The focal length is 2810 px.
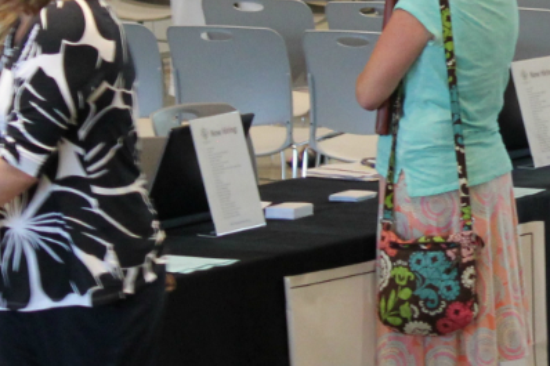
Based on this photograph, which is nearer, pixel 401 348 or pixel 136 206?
pixel 136 206

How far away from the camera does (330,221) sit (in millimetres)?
6294

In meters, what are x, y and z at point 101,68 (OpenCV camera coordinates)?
(-0.25, -0.16, 3.98)

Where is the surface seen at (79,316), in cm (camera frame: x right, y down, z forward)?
(-28, 19, 408)

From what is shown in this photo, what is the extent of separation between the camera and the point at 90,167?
4030mm

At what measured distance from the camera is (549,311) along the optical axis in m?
6.68

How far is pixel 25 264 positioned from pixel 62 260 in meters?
0.06

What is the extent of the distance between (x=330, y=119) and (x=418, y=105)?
14.6ft

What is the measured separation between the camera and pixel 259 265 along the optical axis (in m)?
5.52

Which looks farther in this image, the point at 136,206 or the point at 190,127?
the point at 190,127

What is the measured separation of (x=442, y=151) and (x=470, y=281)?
10.4 inches

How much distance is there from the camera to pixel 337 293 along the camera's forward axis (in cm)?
587

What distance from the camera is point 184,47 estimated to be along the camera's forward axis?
10230 millimetres

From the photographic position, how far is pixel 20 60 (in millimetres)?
3990

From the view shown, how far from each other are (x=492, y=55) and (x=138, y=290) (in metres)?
1.65

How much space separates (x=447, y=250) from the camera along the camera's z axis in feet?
18.1

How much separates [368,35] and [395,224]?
389 cm

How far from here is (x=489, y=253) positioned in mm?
5729

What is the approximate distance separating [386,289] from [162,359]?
2.50 ft

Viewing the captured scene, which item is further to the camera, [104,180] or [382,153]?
[382,153]

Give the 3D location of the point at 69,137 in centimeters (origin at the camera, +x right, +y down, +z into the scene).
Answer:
(-29, -7, 401)
